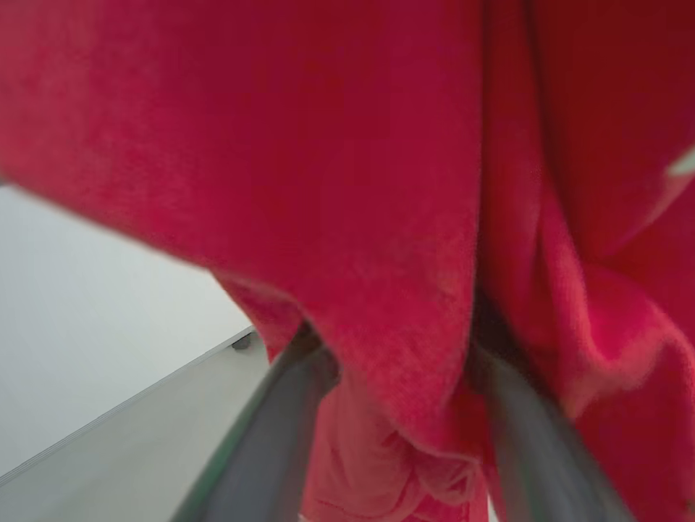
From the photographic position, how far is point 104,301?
0.614 metres

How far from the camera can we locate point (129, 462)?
0.672 metres

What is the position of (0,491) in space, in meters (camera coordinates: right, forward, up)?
(-0.580, 0.618, -0.385)

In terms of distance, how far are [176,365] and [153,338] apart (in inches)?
3.40

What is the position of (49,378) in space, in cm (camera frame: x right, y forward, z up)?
(-45.2, 57.7, -17.9)

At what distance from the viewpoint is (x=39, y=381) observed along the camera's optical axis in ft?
1.861

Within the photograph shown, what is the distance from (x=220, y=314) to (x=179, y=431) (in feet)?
0.779

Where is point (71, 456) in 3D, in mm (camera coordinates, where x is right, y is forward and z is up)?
(-504, 686, -357)

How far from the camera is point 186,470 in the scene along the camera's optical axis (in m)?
0.649

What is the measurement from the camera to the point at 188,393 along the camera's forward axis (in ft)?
2.675

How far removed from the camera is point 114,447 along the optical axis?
27.69 inches

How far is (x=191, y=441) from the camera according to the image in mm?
703

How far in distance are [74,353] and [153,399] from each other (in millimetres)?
255

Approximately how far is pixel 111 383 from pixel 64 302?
17.7cm

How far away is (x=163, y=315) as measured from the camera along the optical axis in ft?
2.302

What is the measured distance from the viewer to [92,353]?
24.35 inches

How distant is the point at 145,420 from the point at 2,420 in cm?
25.3

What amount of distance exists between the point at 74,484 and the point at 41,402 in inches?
7.07
